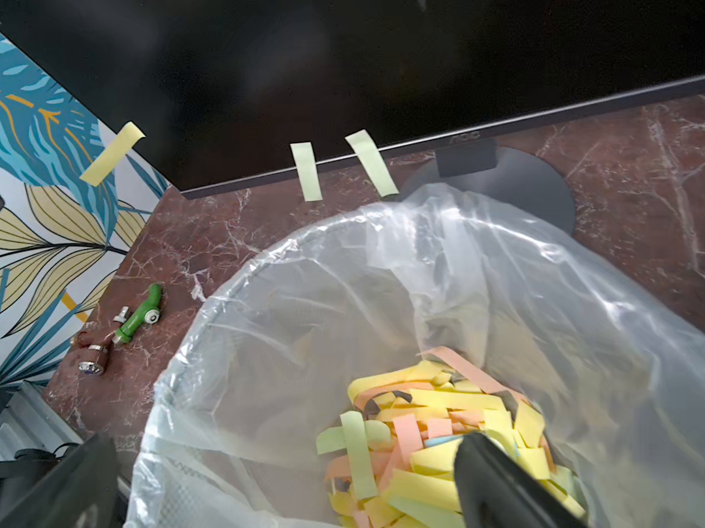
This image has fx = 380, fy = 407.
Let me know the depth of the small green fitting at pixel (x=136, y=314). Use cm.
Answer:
56.8 cm
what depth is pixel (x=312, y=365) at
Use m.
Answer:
0.296 m
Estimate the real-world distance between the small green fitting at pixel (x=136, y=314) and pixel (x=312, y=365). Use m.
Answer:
0.421 m
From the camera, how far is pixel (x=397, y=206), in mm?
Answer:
198 mm
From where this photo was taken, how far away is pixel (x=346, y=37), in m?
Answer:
0.249 m
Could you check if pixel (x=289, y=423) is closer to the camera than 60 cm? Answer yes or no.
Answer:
Yes
